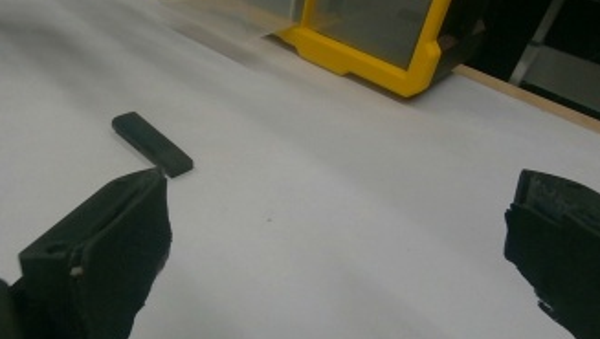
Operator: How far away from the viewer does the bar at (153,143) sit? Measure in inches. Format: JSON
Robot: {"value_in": 9.3}
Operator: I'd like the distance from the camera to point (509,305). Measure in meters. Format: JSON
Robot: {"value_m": 0.195}
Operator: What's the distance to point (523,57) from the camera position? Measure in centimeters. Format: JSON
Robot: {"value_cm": 175.0}
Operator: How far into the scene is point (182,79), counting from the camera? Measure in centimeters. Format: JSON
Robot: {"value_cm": 32.1}
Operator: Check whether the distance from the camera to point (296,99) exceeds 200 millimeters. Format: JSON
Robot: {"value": true}
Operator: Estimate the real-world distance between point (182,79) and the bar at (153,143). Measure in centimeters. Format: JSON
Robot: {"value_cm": 10.3}
